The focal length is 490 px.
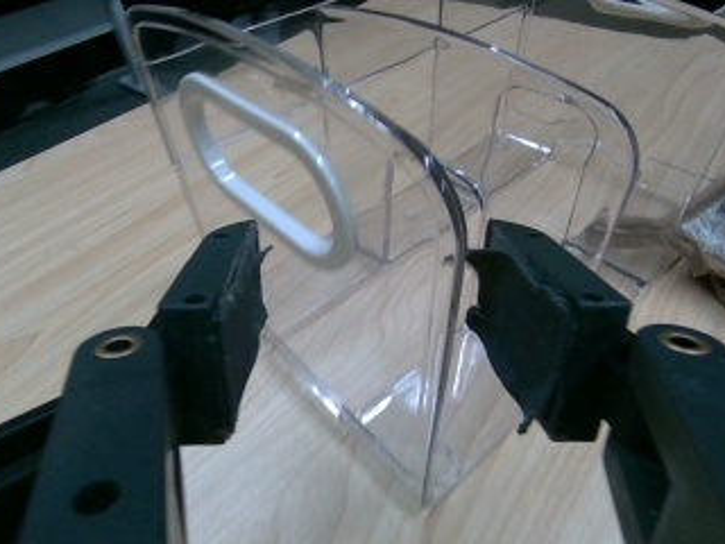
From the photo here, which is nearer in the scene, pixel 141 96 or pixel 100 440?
pixel 100 440

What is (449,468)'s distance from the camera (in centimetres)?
19.1

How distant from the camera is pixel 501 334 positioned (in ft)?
0.327

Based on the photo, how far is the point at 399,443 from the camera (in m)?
0.199

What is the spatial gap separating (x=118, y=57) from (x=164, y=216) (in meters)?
2.077

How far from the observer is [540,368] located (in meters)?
0.086

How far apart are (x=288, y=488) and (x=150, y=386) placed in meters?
0.140

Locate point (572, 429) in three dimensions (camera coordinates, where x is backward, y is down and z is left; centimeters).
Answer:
(-8.5, 2.7, -3.5)

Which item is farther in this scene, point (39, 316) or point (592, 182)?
point (592, 182)

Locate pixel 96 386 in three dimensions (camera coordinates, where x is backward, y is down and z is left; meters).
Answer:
(-0.064, 0.015, 0.036)

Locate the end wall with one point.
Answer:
[393, 227]

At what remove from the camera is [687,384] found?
2.57 inches

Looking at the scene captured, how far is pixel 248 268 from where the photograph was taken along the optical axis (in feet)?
0.309

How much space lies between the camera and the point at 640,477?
2.79 inches

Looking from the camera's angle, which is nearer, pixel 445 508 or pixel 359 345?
pixel 445 508

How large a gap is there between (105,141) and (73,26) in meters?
1.713

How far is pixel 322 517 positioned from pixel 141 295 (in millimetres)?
155

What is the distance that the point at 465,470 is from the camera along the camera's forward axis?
0.190 m
